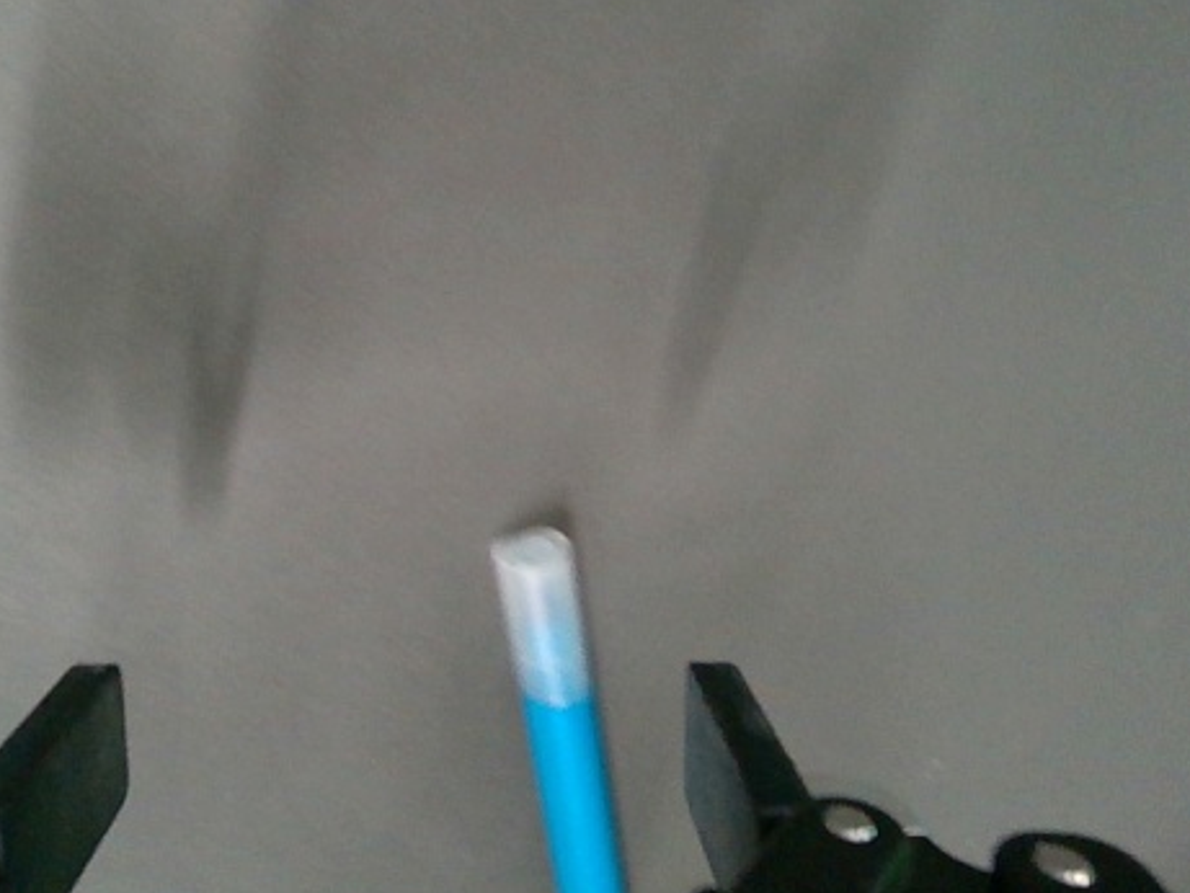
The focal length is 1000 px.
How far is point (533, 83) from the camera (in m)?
0.176
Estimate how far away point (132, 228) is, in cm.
16.6
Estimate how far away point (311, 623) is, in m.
0.197
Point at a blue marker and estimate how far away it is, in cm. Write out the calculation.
Pixel: (533, 558)
Opposite edges: (533, 755), (599, 743)
Apparent size = √((599 − 533)² + (755 − 743)²) = 67 px
Physical size ≈ 1.4 cm
Distance = focal length × physical size / apparent size = 1000 × 1.4 / 67 = 20.9 cm
